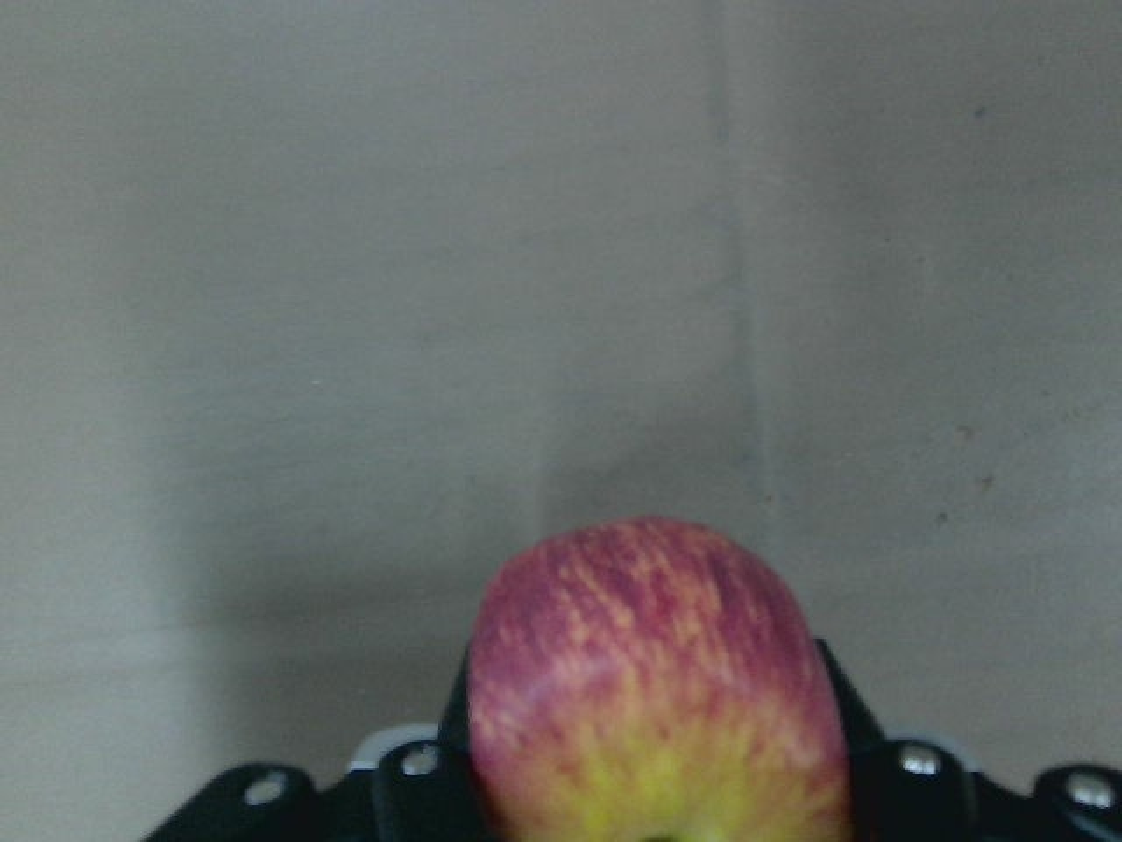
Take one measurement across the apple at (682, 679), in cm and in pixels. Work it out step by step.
Physical size ≈ 5.3 cm
Endpoints: (468, 679), (828, 679)
Size in the image = 828 − 468 = 360 px
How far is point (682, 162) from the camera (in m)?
0.20
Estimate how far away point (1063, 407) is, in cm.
20.4
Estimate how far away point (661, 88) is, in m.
0.20
